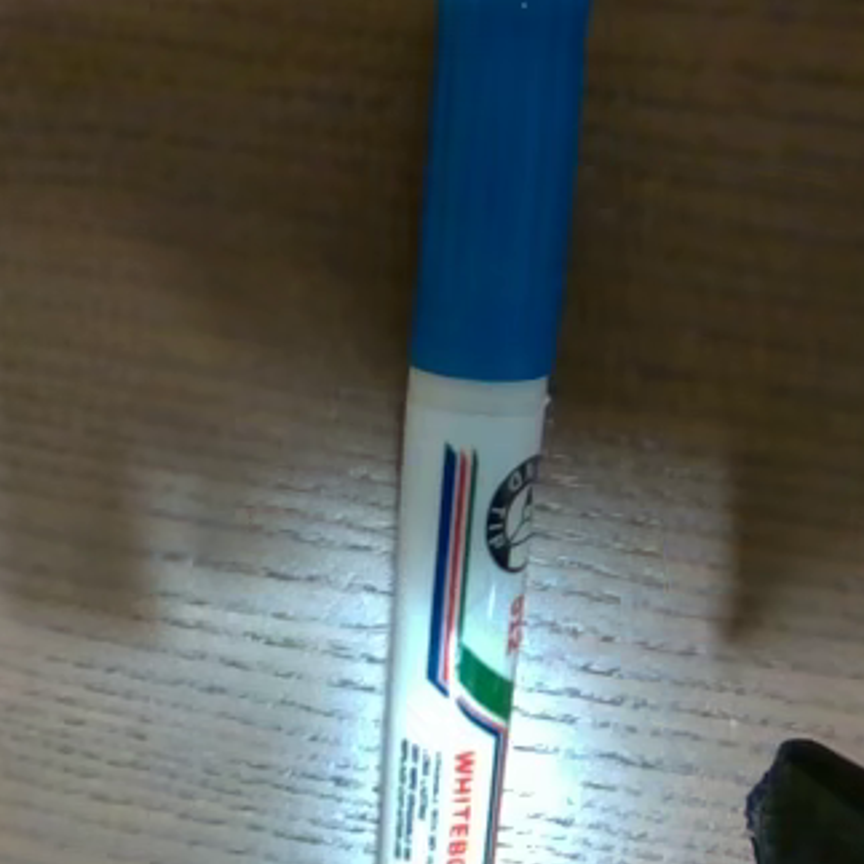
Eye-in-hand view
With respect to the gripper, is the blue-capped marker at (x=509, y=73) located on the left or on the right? Right.
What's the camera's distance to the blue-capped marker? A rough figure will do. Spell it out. Eight centimetres.
